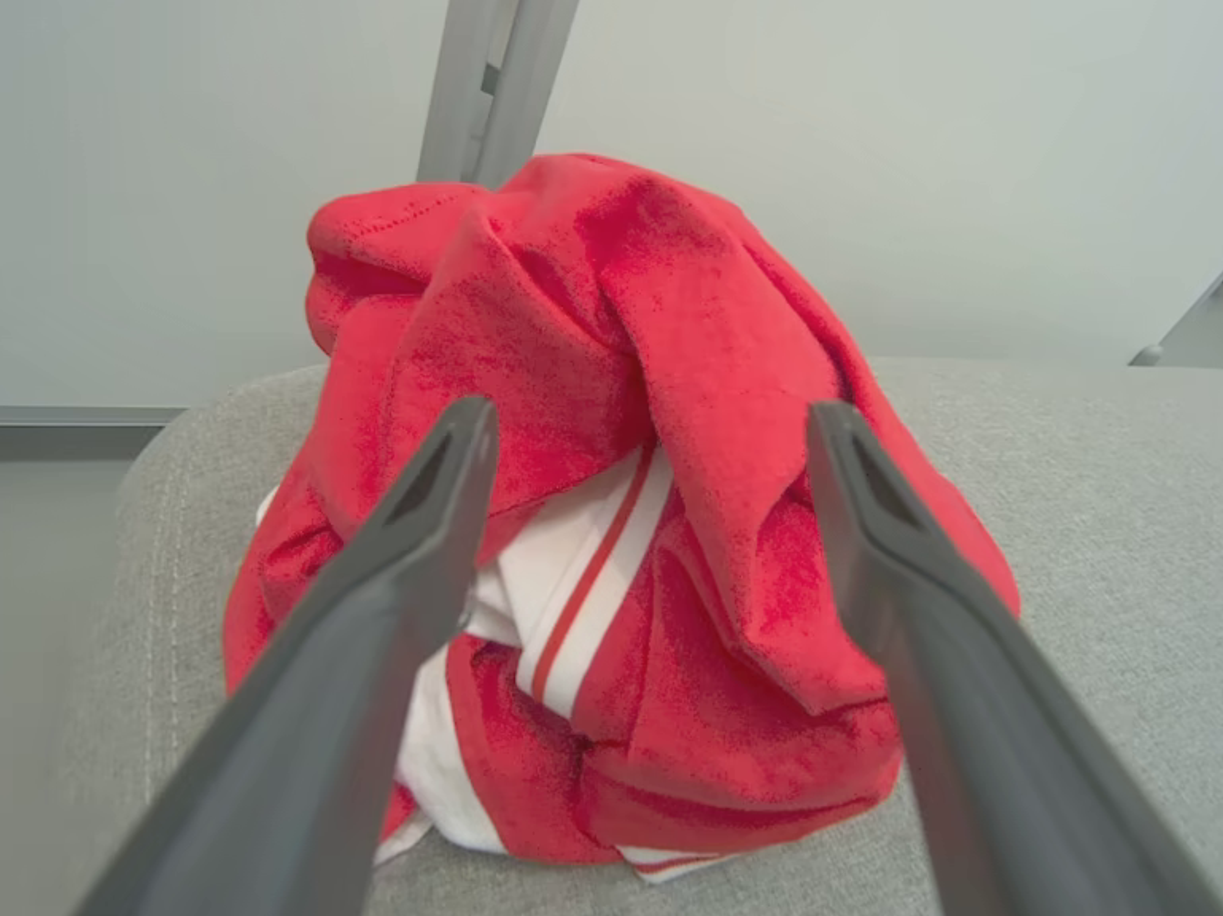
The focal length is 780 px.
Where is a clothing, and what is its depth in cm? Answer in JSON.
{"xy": [648, 727], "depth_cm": 16.8}
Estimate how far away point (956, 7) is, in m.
0.623
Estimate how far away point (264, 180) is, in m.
0.539
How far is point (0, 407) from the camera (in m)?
0.581
